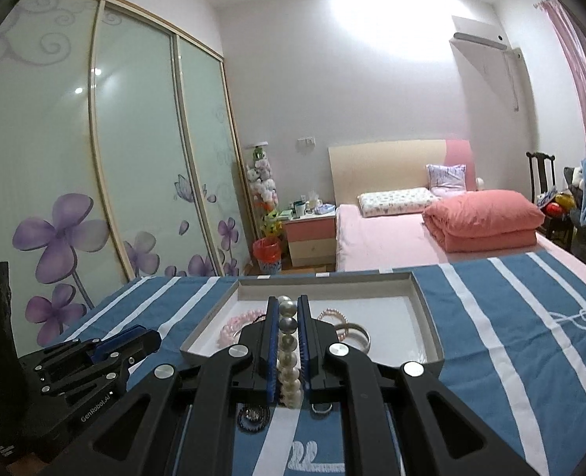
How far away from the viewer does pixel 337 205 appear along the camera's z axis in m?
2.245

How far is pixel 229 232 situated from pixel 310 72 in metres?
1.725

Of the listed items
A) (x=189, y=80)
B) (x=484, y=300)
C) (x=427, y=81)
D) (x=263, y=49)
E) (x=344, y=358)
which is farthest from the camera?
(x=263, y=49)

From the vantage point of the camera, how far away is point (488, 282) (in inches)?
12.96

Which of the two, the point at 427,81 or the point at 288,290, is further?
the point at 427,81

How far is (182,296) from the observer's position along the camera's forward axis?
497 mm

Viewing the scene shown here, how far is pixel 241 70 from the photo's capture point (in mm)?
2036

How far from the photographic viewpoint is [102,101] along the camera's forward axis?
75.9 cm

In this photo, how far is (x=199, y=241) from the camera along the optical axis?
1631 millimetres

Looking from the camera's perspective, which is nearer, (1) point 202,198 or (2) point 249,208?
(1) point 202,198

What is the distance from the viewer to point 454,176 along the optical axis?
5.970 feet

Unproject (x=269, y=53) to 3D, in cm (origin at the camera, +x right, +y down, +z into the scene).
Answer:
(-22.8, -188.6, 193.4)

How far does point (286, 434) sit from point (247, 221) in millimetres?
2309

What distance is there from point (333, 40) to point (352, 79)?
1.600 ft

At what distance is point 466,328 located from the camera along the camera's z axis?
0.256 metres

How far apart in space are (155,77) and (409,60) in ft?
7.350

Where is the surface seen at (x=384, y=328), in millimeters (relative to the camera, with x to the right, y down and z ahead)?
(129, 126, 307)

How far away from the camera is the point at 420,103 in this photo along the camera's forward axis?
72.33 inches

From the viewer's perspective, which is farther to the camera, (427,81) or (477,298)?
(427,81)

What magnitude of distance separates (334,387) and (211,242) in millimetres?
1777

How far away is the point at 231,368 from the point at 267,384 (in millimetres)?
13

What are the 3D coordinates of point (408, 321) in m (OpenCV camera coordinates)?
(0.167, 0.119, 0.308)

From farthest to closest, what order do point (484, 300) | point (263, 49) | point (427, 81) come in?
point (263, 49)
point (427, 81)
point (484, 300)
